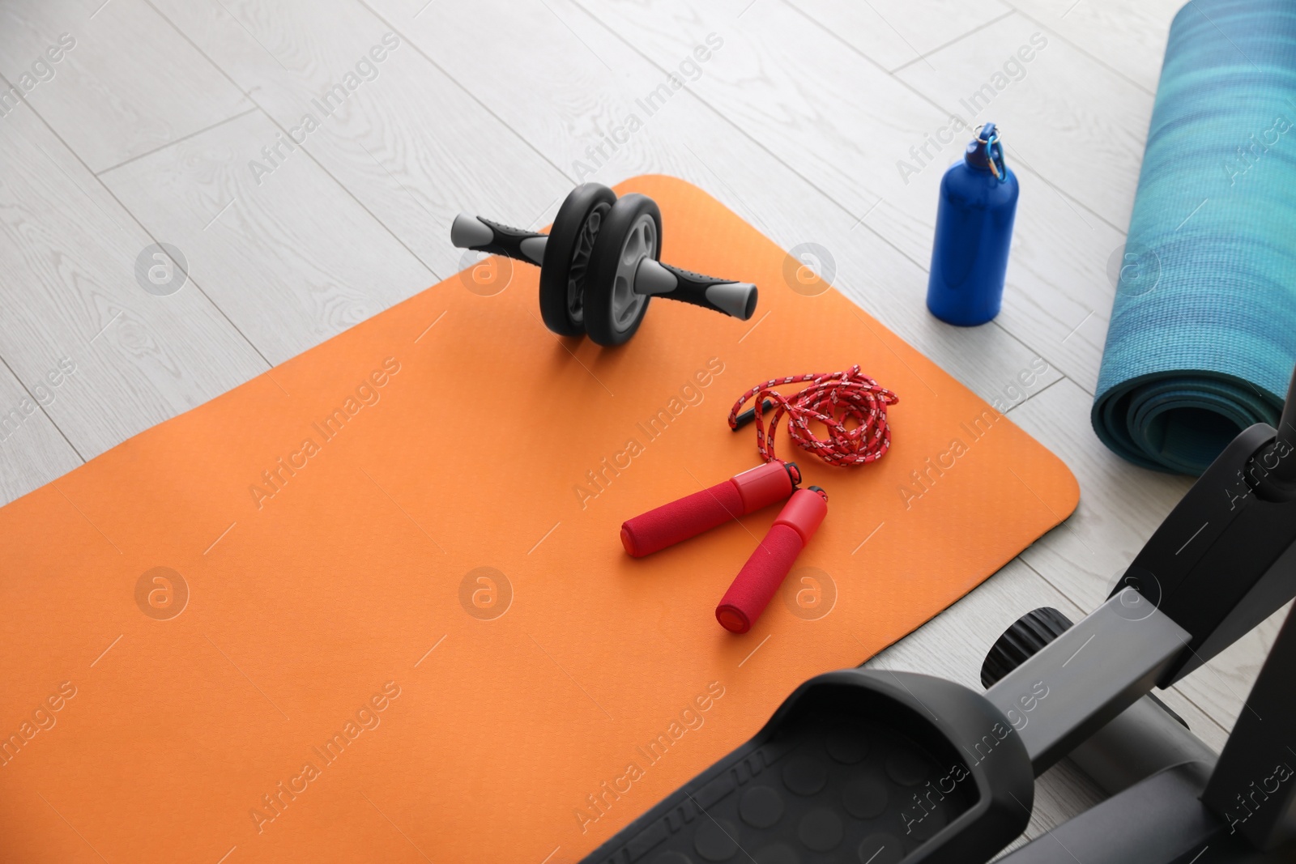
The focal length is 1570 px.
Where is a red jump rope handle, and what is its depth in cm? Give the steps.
Position in the image: (709, 508)
Edge pixels: (621, 544), (799, 470)
Span in the image = sqrt((799 - 621)**2 + (544 - 470)**2) = 193 px
True span ~ 14.4 cm
Distance from the camera = focal length * true span / span in the image = 1570 * 14.4 / 193 = 117.1 cm
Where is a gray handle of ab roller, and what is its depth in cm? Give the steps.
Position in the image: (697, 289)
Edge pixels: (635, 274), (755, 304)
Span in the image = sqrt((755 - 635)**2 + (304 - 274)**2) = 124 px
True span ~ 9.8 cm
Distance from the camera = focal length * true span / span in the image = 1570 * 9.8 / 124 = 124.1 cm
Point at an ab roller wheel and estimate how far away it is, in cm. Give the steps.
Position in the image: (603, 266)
Edge pixels: (453, 227), (753, 304)
Span in the image = sqrt((753 - 453)**2 + (304 - 227)**2) = 310 px
True span ~ 24.7 cm
Distance from the camera = focal length * true span / span in the image = 1570 * 24.7 / 310 = 125.1 cm
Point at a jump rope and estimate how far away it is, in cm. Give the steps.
Position in the image: (777, 482)
Edge pixels: (639, 557), (867, 376)
Span in the image = sqrt((867 - 639)**2 + (557 - 376)**2) = 291 px
True span ~ 21.9 cm
Distance from the camera = focal length * true span / span in the image = 1570 * 21.9 / 291 = 118.2 cm
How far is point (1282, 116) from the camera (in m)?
1.270
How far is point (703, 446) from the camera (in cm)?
124.1
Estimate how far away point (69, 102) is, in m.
1.554
